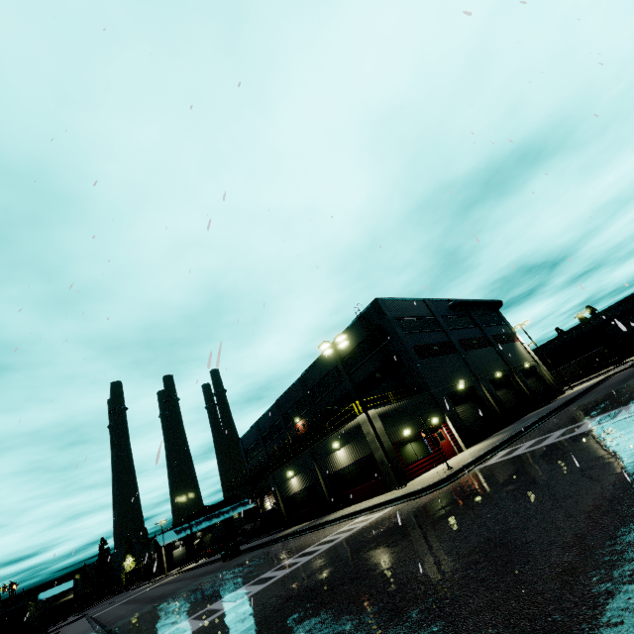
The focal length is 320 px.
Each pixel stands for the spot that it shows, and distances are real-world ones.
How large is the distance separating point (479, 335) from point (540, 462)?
1202 inches

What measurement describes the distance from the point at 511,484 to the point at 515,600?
20.7 ft

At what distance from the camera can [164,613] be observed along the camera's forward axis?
15.2 meters

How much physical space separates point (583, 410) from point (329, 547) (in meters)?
15.7

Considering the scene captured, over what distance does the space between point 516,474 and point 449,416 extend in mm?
16544

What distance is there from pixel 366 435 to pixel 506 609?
18519mm

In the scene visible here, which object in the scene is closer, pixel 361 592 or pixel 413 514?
pixel 361 592

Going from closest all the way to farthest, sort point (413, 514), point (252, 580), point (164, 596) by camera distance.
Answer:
point (413, 514) → point (252, 580) → point (164, 596)

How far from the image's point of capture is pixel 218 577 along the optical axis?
20047 millimetres

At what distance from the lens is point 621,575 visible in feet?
10.7

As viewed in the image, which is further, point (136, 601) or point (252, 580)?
point (136, 601)

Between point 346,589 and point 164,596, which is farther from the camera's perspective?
point 164,596

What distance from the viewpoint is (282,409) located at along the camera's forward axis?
45.5 meters

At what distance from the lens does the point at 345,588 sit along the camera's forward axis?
679 centimetres

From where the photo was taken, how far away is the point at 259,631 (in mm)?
6652

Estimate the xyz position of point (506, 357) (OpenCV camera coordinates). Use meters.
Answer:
(22.40, 4.74, 37.44)

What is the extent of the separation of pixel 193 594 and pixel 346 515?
30.0ft

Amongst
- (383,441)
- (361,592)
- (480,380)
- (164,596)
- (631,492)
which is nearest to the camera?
(631,492)

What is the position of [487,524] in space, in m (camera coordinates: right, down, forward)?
(3.57, 4.34, 6.63)

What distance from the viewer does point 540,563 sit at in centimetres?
421

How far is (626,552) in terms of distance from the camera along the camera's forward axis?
3.60 metres

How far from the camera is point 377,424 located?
70.2 feet

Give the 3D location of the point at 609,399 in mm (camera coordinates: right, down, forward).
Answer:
(15785, 4460, 17094)
